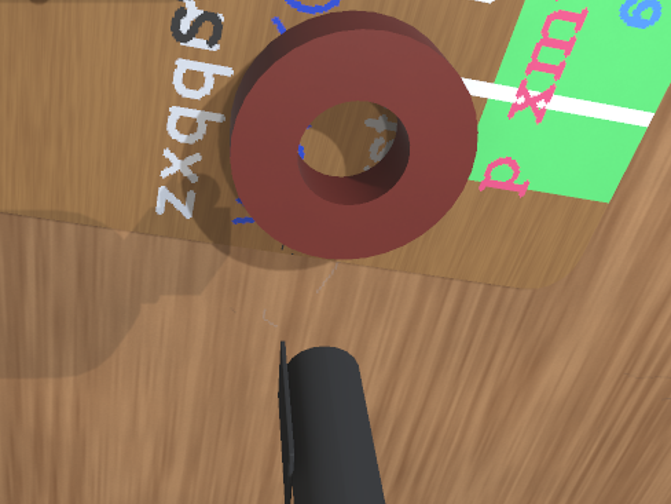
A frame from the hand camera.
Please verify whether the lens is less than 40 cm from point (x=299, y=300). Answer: Yes
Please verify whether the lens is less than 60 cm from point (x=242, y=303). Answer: Yes
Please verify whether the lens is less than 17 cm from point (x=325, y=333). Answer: No
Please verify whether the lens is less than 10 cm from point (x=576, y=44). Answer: No
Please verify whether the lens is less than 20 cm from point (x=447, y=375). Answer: No
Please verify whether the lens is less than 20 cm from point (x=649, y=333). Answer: No
